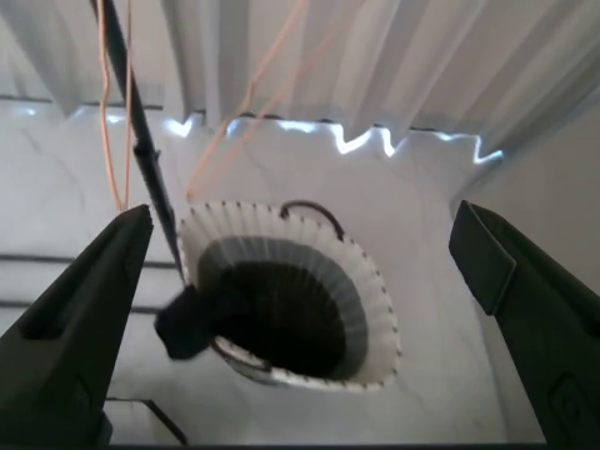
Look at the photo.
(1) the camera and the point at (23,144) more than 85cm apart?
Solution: Yep.
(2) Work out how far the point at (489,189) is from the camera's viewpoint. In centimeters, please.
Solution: Roughly 137.0cm.
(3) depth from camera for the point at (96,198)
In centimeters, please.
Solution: Close to 130.4cm.
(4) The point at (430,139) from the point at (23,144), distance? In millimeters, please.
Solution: I get 1506mm.
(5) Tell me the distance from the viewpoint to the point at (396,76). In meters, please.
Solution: Estimated at 1.328m.
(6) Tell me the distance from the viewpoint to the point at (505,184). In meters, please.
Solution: The camera is 1.301m from the point at (505,184).
